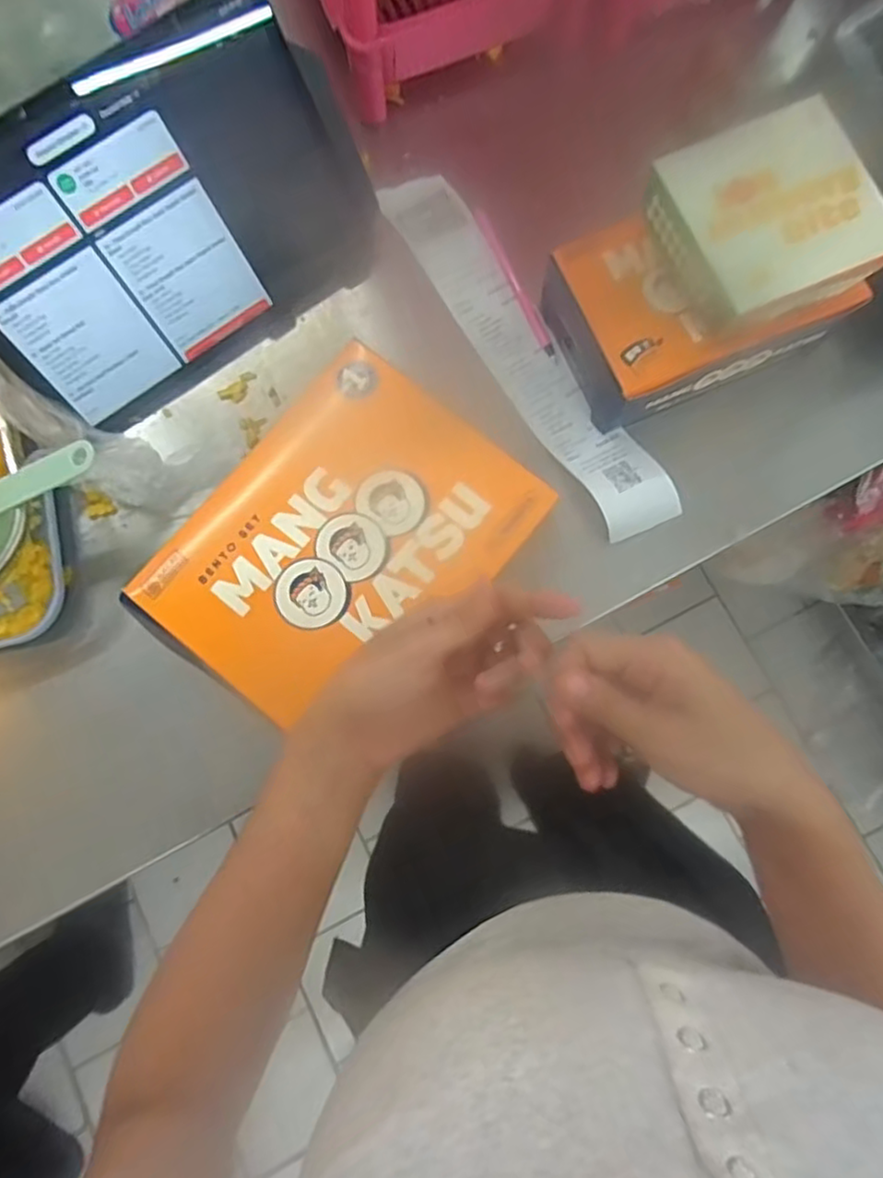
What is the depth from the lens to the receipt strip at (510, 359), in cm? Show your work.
Opposite edges: (405, 183), (653, 528)
True span across the view ~ 30.0 cm
Span in pixels = sqrt((653 - 405)**2 + (528 - 183)**2) = 425 px
Focal length ~ 670 px
Distance from the camera = focal length * true span / span in pixels = 670 * 30.0 / 425 = 47.3 cm
